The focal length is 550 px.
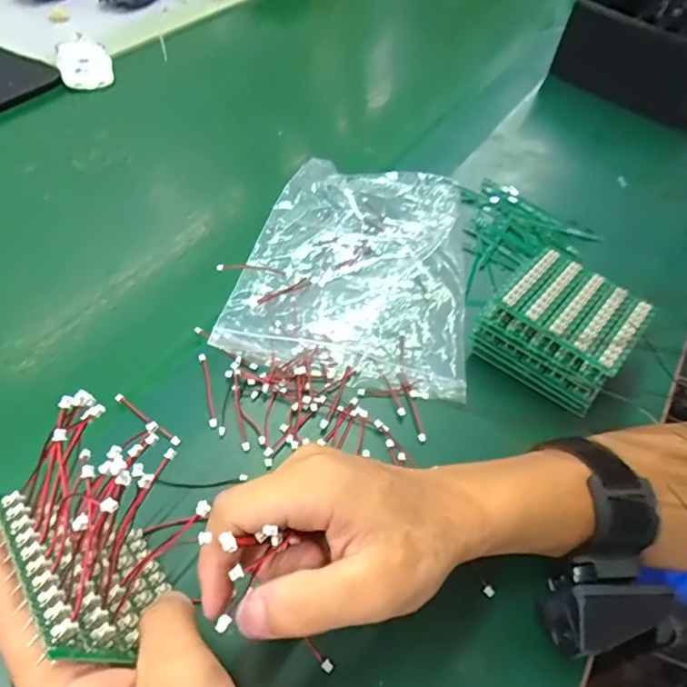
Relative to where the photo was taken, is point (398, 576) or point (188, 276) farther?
point (188, 276)

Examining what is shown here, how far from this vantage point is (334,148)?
1.259 metres

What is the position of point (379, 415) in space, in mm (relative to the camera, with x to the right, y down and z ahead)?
(24, 48, 362)

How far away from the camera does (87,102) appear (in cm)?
60.6

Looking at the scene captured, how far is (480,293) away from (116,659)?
347 millimetres

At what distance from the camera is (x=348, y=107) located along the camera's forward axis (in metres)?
1.192

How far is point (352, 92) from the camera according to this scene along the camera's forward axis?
45.94 inches

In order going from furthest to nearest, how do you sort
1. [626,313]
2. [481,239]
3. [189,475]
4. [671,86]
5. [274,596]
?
1. [671,86]
2. [481,239]
3. [626,313]
4. [189,475]
5. [274,596]

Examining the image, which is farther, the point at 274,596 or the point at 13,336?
the point at 13,336

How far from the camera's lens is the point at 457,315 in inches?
16.56

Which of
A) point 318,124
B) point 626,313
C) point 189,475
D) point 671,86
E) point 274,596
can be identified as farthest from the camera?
point 318,124

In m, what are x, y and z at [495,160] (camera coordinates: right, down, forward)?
(0.158, -0.190, 0.570)

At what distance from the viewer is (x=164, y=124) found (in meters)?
0.574

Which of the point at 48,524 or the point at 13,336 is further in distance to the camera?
the point at 13,336

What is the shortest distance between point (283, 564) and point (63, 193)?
16.80 inches

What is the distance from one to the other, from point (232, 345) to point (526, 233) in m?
0.292

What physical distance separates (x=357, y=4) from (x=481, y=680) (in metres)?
1.117

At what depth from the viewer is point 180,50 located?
2.286 ft

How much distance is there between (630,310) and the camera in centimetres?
39.0

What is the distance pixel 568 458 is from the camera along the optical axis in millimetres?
278

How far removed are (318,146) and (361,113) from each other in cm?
12.6

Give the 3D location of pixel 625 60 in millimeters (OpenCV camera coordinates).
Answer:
(390, -392, 760)

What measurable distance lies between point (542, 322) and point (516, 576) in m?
0.191
